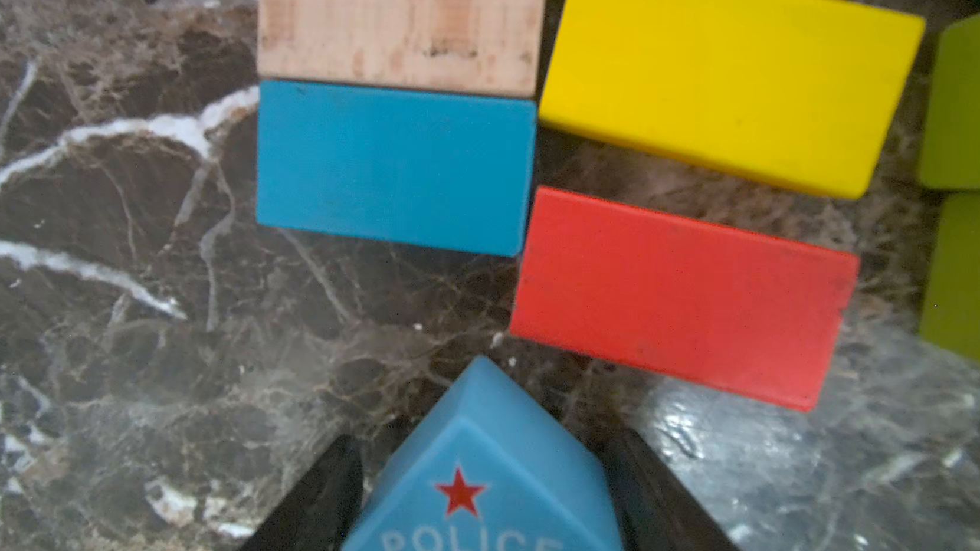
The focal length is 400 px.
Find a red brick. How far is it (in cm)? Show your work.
Location: (680, 299)
Edges: (522, 264), (837, 335)
Apparent size = √((837 − 522)² + (335 − 264)²) = 323 px
Physical size ≈ 6.0 cm
Depth = focal length × physical size ÷ apparent size = 400 × 6.0 ÷ 323 = 7.4 cm
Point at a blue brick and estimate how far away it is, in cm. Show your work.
Location: (397, 163)
Edges: (258, 156), (531, 179)
Apparent size = √((531 − 258)² + (179 − 156)²) = 274 px
Physical size ≈ 5.9 cm
Depth = focal length × physical size ÷ apparent size = 400 × 5.9 ÷ 274 = 8.6 cm
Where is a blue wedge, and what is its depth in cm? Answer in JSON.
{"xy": [485, 488], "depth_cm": 7.2}
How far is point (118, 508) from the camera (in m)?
0.122
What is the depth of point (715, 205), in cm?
8.8
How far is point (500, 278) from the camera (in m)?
0.097
